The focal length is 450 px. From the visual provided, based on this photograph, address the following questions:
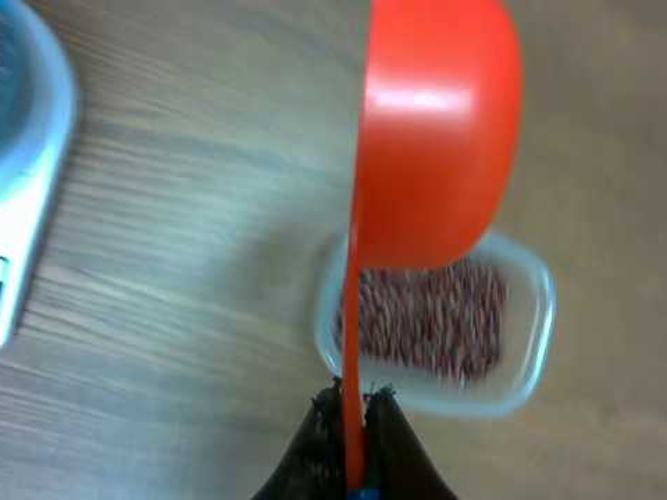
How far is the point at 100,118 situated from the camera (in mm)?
318

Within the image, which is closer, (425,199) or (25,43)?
(425,199)

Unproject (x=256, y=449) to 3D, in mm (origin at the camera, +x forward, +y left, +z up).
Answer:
(335, 56, -146)

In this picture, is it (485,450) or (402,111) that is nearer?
(402,111)

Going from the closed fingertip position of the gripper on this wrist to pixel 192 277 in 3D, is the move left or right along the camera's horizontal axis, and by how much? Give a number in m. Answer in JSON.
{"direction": "left", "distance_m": 0.106}

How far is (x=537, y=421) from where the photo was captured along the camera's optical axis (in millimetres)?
374

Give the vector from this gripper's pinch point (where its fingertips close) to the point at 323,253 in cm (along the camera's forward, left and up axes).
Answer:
(24.9, 1.4, 3.2)

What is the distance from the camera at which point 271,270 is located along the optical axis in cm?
33.7

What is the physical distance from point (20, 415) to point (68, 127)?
0.629ft

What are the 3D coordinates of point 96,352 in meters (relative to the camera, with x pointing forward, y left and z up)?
(0.318, 0.160, -0.069)

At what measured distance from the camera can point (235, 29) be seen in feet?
1.095

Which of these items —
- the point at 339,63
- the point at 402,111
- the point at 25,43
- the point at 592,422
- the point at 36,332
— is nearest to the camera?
the point at 402,111

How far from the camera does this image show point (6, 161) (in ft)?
0.894

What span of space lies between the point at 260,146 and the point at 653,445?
43.8cm

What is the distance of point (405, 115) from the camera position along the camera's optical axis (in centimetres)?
9.0

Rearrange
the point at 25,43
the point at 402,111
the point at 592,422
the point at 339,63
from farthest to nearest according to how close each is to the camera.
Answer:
the point at 592,422
the point at 339,63
the point at 25,43
the point at 402,111

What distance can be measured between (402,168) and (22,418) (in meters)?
0.334

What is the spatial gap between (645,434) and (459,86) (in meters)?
0.448

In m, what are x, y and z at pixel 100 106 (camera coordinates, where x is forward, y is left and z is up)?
(0.318, 0.159, 0.099)

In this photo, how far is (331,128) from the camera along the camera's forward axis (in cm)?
34.5

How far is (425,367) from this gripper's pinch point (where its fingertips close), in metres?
0.242

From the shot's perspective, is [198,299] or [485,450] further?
[485,450]

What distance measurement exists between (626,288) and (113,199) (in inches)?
16.85

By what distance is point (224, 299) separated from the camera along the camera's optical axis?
1.089ft

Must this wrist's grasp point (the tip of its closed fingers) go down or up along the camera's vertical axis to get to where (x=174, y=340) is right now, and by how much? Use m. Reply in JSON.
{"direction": "down", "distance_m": 0.030}

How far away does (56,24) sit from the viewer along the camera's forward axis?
0.314 m

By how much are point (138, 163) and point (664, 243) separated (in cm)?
45.4
